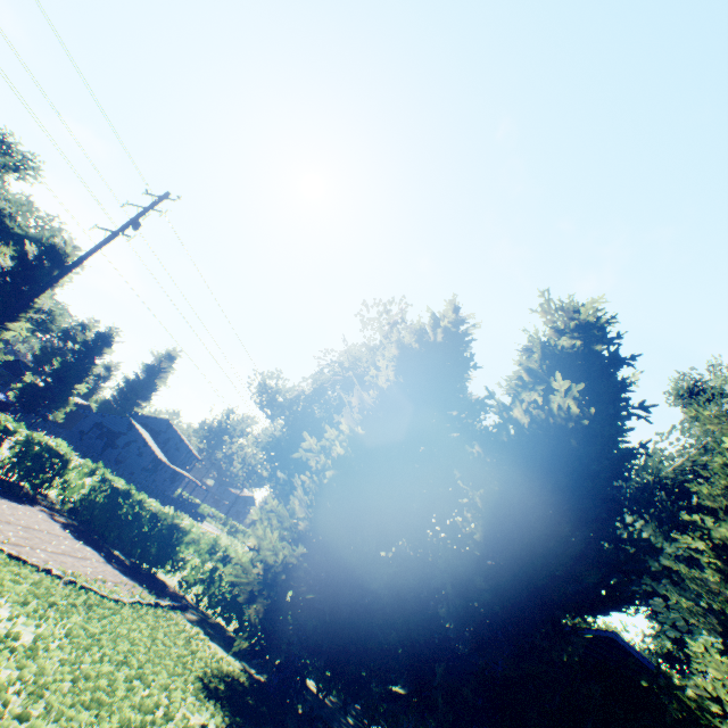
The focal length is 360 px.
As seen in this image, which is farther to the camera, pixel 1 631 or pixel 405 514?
pixel 405 514

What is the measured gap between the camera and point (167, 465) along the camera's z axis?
180ft

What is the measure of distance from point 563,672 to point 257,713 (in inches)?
219

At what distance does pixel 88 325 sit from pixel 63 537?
78.4m

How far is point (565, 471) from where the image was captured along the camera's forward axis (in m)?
8.91

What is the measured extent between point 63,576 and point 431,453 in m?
9.08

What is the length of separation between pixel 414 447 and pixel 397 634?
4.17 meters

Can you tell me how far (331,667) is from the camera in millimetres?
7367

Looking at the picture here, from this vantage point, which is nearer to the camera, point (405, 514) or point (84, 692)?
point (84, 692)

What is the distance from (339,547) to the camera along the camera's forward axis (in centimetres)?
927

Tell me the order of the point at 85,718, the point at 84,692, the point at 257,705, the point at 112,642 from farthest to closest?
the point at 257,705, the point at 112,642, the point at 84,692, the point at 85,718

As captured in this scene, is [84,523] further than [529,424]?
Yes

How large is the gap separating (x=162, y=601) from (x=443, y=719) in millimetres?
7379

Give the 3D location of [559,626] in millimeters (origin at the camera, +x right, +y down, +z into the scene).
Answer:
(3865, 5194, 7211)

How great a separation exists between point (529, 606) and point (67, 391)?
2256 inches

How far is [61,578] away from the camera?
763 centimetres

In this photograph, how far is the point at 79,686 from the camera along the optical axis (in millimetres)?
4688

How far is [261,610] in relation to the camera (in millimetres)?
9141

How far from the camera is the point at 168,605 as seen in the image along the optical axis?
31.7ft

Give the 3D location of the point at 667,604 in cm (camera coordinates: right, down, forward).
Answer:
(1711, 1358, 2055)

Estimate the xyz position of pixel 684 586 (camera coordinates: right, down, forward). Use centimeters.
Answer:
(1801, 1251, 2047)

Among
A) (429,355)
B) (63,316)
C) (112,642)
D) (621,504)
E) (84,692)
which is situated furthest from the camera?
(63,316)

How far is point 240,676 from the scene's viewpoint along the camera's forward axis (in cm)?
788
